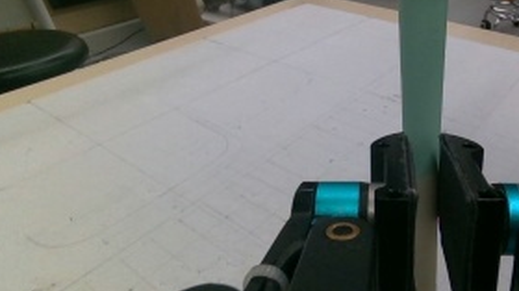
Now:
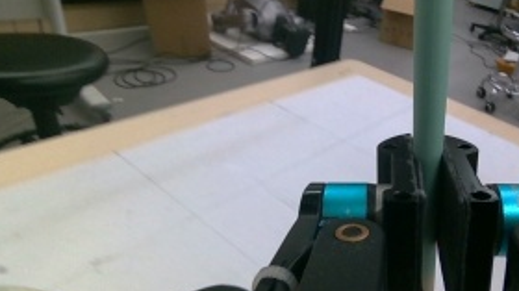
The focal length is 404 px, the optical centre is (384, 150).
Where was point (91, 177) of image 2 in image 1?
[4, 123]
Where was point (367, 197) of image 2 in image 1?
on the gripper
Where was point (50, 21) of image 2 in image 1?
[40, 24]
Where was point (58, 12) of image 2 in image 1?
[44, 13]
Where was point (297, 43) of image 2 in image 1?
hidden
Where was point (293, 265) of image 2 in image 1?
on the gripper
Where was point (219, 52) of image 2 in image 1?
hidden
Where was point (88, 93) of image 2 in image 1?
hidden
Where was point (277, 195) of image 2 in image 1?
[194, 115]
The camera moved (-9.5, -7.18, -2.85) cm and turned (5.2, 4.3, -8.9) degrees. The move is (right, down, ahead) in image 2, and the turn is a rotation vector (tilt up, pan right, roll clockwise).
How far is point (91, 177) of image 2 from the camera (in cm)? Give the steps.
Same point in image 1: (4, 123)
Lens distortion: small
Without the rotation = (4, 123) rotated by (-5.2, -4.3, 8.9) degrees = (-47, 94)
Shift in x = -47 - 91 = -138 px
Pixels from centre = -47 - 384 = -431 px
Depth = (focal length * move right - pixels from centre * move ahead) / shift = (404 * (-9.5) - (-431) * (-2.85)) / (-138) = (-3838 - 1228.35) / (-138) = -5066.35 / (-138) = 36.7 cm
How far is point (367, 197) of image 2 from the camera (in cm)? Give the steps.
Same point in image 1: it moves with the camera, so can't triangulate
Estimated depth ~ 8.4 cm
